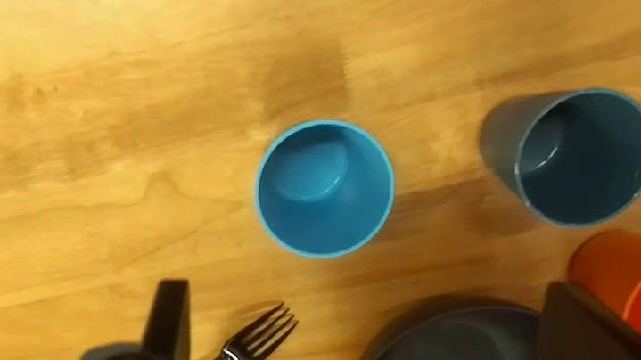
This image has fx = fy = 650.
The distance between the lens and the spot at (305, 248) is 37.6 centimetres.
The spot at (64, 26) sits 40.6 centimetres from the camera.
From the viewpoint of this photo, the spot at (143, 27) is 41.3 centimetres away.
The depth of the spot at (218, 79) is 42.7 centimetres.
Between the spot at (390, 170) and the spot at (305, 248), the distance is 6.4 centimetres.
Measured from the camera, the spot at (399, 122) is 44.9 centimetres away.
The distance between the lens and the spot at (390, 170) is 36.6 centimetres.
